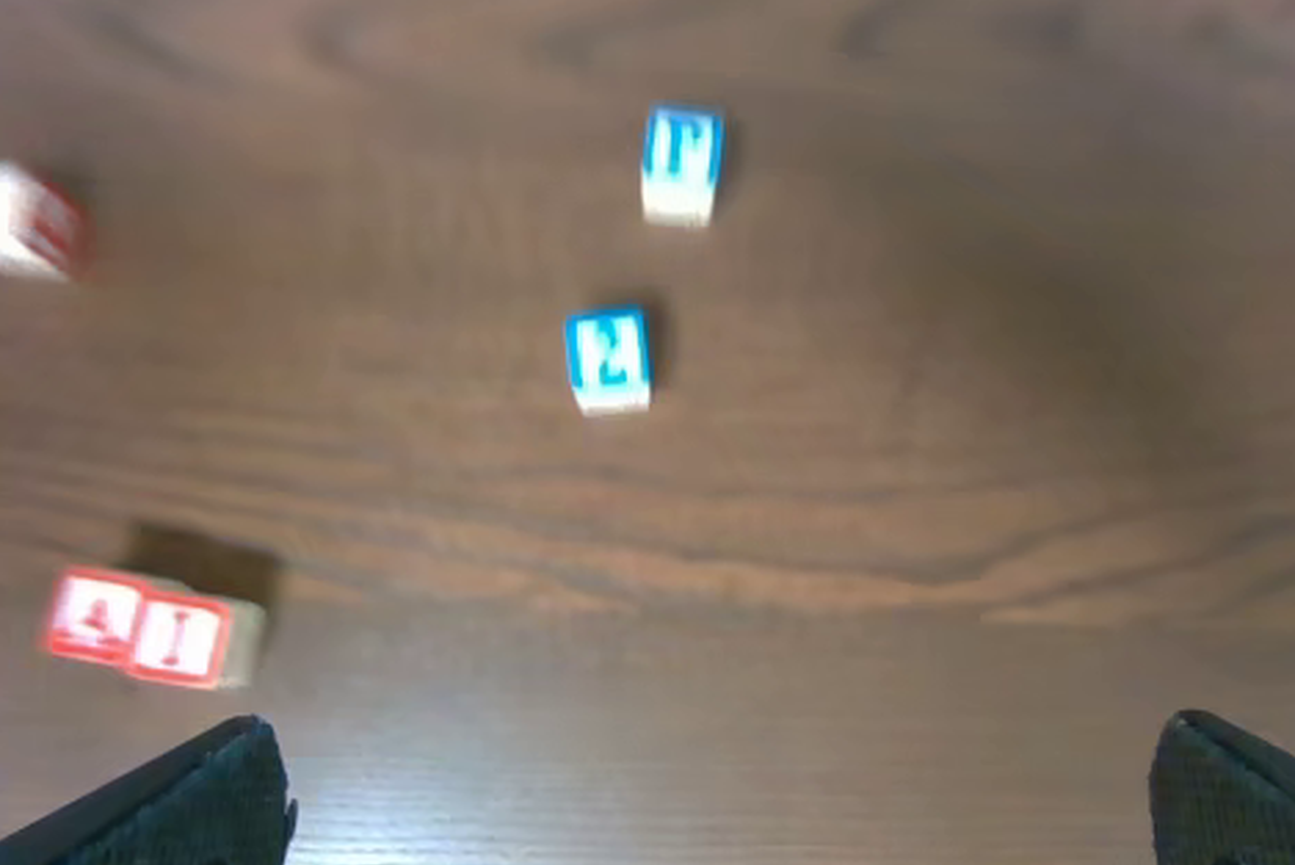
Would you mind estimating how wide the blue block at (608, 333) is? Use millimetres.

29 millimetres

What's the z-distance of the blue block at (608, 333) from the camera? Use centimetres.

34.3 centimetres

